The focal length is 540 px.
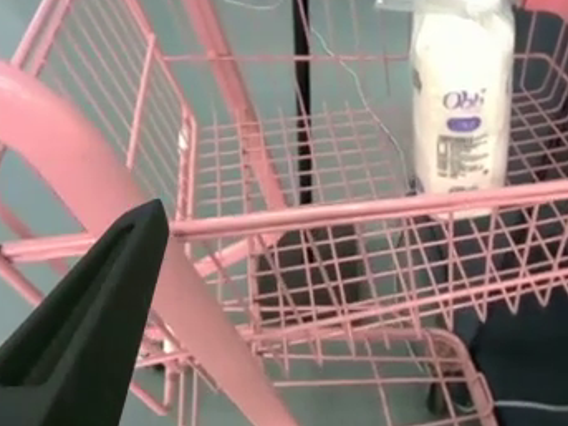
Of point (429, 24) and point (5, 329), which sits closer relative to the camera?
point (429, 24)

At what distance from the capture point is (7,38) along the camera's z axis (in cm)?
214.8

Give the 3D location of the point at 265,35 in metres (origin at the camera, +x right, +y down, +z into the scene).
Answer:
(-0.064, -0.664, 2.100)

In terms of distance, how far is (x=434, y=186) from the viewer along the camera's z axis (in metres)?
0.453

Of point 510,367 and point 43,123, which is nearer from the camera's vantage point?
point 43,123

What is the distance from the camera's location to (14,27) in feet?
7.243

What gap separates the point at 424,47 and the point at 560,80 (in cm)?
27.7

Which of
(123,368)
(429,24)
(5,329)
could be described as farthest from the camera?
(5,329)

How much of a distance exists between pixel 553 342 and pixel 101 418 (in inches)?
37.96

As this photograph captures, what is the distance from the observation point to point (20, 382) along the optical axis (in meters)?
0.088

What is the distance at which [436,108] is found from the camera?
1.306 feet

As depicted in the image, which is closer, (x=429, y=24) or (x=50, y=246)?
(x=50, y=246)

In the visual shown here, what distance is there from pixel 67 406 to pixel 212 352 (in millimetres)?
236

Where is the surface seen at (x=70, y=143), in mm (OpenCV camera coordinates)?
(-78, -25, 209)

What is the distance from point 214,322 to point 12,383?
21.5 cm

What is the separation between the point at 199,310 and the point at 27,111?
0.131 metres

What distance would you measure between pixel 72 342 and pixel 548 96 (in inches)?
24.56

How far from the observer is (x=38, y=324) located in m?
0.094

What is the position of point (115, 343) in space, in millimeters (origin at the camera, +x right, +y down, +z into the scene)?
(-31, 24, 101)

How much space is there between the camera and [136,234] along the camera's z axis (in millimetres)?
116

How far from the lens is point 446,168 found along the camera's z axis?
17.06 inches

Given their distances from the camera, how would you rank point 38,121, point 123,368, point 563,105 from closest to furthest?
point 123,368 → point 38,121 → point 563,105

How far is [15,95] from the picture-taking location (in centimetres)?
19.6
